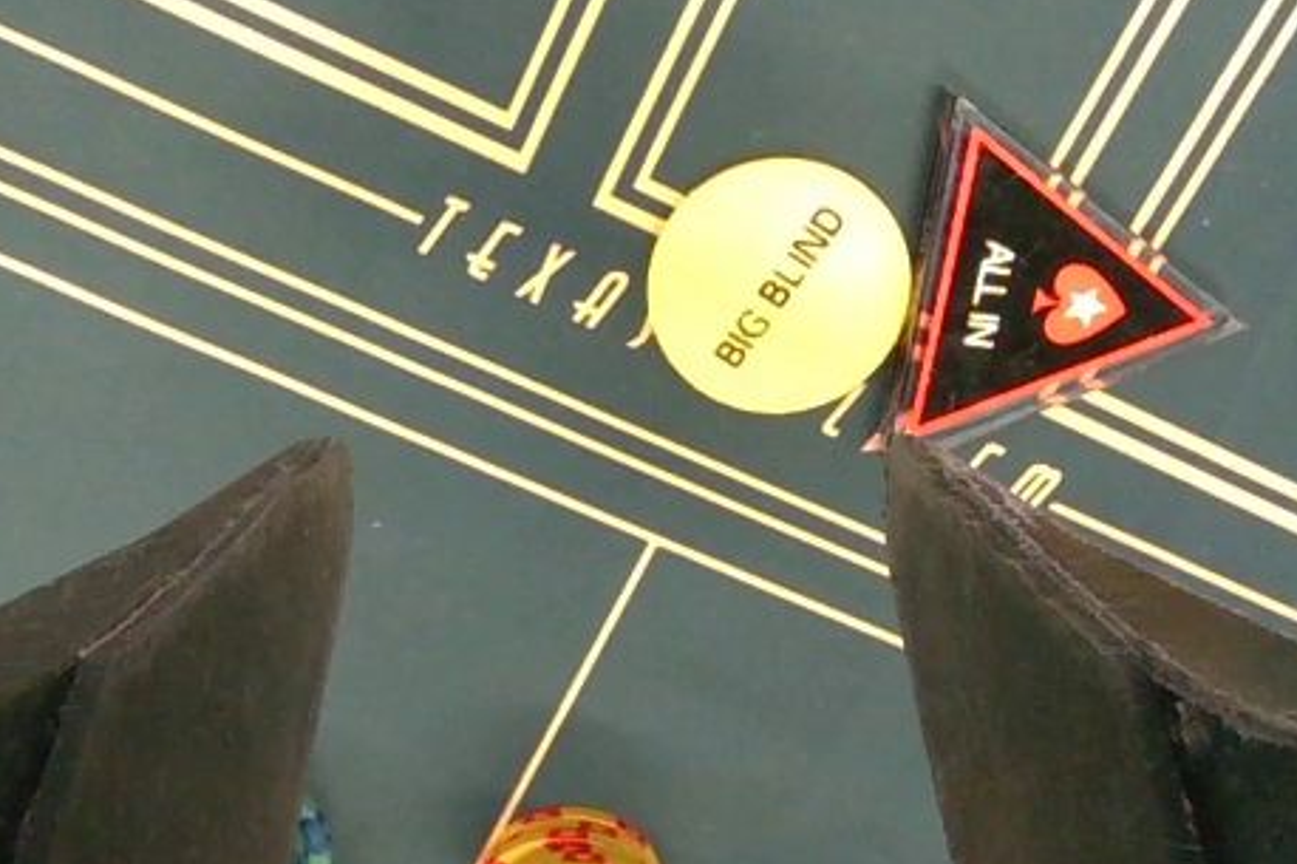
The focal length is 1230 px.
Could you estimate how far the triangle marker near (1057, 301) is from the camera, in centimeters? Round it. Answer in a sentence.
The triangle marker near (1057, 301) lies at roughly 22 centimeters from the camera.
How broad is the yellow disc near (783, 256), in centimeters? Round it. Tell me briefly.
The yellow disc near (783, 256) has a width of 5 centimeters.
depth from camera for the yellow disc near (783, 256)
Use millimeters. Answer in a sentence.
The distance between the lens and the yellow disc near (783, 256) is 223 millimeters.
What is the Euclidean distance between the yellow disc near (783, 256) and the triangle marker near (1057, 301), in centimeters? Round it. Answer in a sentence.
The direct distance between the yellow disc near (783, 256) and the triangle marker near (1057, 301) works out to 5 centimeters.
